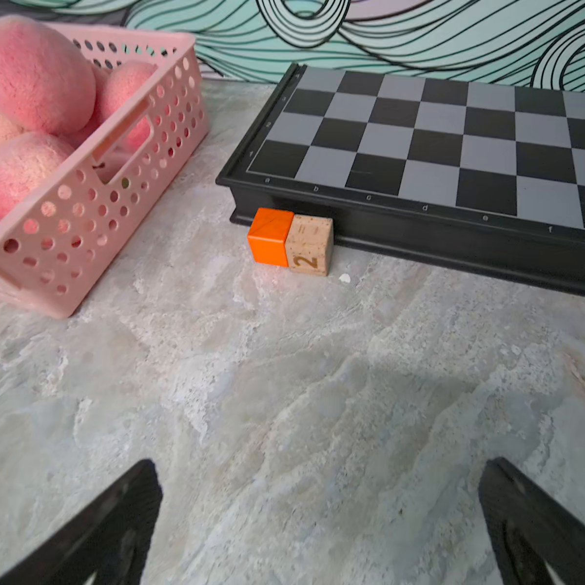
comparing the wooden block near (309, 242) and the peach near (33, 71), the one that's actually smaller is the wooden block.
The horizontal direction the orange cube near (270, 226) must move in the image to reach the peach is left.
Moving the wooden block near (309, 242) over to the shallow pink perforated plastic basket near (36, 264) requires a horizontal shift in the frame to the left.
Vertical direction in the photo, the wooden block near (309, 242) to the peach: up.
